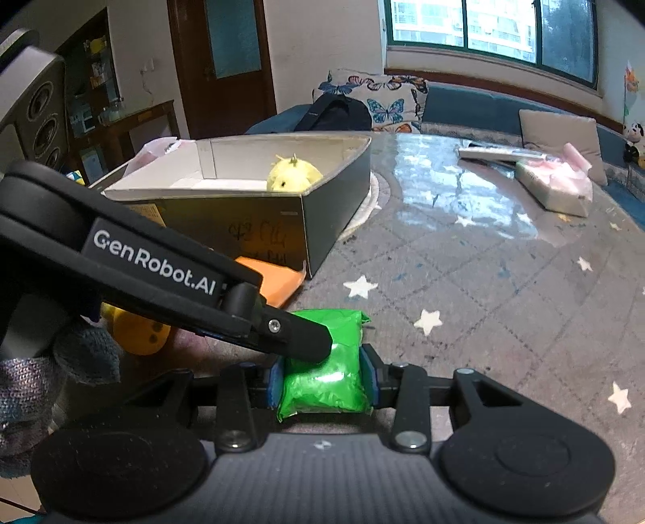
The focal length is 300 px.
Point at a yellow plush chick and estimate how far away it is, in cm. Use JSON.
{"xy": [292, 164], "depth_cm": 30.2}
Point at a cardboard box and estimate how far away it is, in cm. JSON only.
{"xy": [307, 222], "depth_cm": 20.9}
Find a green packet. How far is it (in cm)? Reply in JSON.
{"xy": [330, 386], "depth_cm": 12.4}
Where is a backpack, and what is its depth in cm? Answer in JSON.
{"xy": [332, 111], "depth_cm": 134.8}
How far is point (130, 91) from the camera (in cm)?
201.7
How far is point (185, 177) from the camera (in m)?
0.41
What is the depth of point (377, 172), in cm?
41.1
